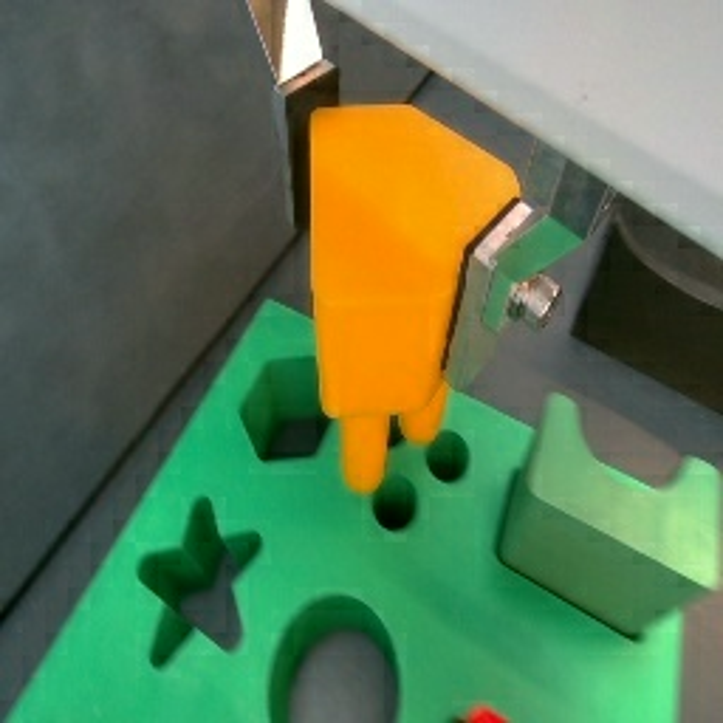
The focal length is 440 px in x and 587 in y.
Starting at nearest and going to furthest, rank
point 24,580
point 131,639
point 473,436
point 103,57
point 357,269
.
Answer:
point 357,269 → point 131,639 → point 473,436 → point 24,580 → point 103,57

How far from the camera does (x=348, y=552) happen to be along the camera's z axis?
19.7cm

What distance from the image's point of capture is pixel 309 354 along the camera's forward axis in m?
0.25

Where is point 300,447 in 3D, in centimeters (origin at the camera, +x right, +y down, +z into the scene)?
(-3.2, 3.8, 27.2)

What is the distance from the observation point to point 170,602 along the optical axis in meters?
0.22

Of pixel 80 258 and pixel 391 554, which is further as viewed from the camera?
pixel 80 258

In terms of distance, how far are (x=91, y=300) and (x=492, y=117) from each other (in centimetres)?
37.1

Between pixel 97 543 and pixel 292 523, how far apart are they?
133 millimetres

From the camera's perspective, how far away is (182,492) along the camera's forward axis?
21.4 centimetres

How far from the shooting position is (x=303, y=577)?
193 mm

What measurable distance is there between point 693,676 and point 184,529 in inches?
9.75

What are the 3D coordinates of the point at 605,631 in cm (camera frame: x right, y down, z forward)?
(10.2, 8.0, 17.6)

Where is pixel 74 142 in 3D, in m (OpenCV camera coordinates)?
(-0.169, -0.101, 0.266)

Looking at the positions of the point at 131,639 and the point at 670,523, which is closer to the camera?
the point at 670,523

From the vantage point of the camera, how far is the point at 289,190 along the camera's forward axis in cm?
15.6

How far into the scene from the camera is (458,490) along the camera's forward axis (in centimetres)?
20.8

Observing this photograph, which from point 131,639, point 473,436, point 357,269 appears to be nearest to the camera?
point 357,269

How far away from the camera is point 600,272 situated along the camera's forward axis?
0.27m

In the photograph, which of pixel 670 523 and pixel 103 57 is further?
pixel 103 57

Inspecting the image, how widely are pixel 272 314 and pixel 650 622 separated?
0.21m

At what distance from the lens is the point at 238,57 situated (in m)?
0.33

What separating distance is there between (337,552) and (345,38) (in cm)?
34.5

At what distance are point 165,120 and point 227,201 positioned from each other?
56mm
